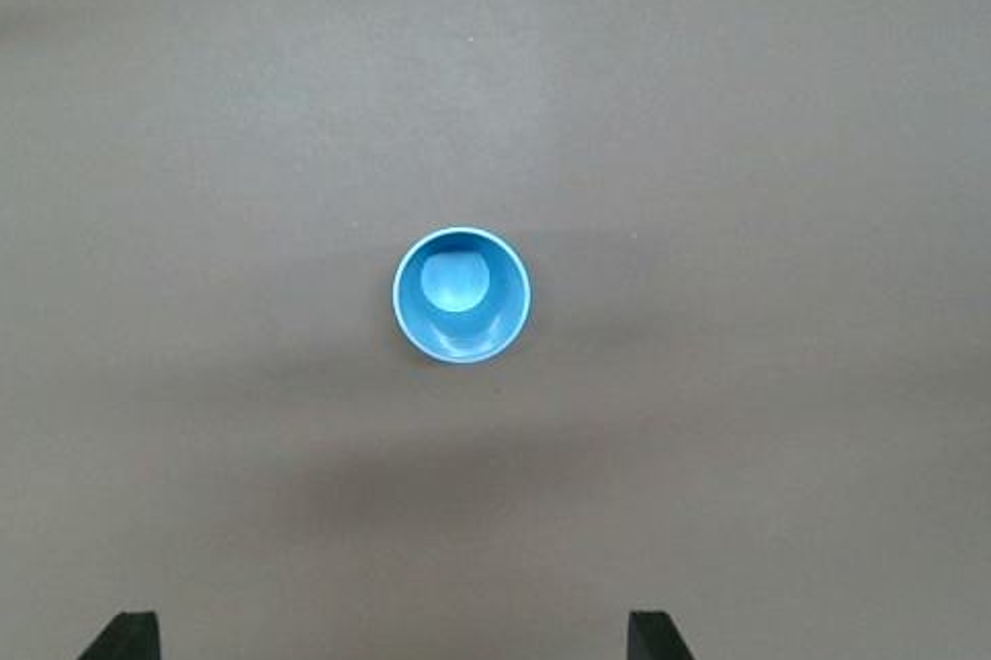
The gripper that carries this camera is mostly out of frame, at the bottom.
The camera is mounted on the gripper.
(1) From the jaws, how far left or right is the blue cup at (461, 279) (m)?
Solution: 0.020 meters to the right
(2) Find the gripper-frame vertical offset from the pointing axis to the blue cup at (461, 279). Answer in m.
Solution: 0.062 meters up
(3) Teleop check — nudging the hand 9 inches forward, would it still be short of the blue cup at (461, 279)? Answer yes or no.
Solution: Yes
